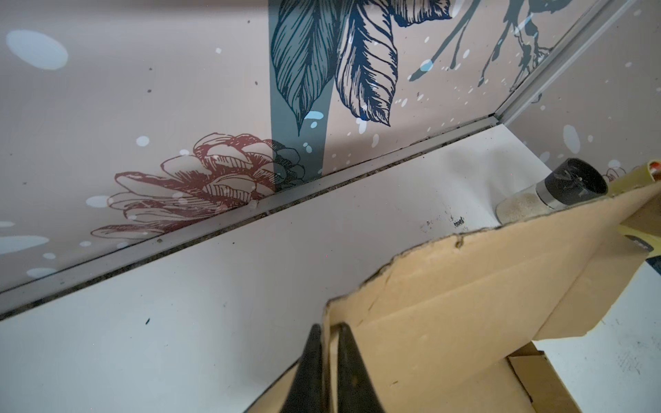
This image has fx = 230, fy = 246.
Is the box at (446, 317) within a radius of 5 centimeters around the gripper fingertips? Yes or no? No.
